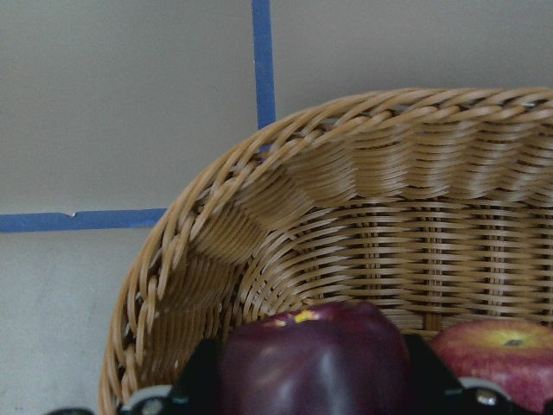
Prompt: Relative to the camera, is the point at x=511, y=377 farther off than the point at x=31, y=260?
Response: No

Prompt: Compute the norm of the vector from the point at x=31, y=260 to the point at x=511, y=377. Answer in a sentence.
Response: The point at x=31, y=260 and the point at x=511, y=377 sit about 23.6 centimeters from each other.

Prompt: what is distance of the point at x=289, y=162 to the camera
Answer in a sentence.
Response: The picture puts the point at x=289, y=162 at a depth of 17.0 centimeters.

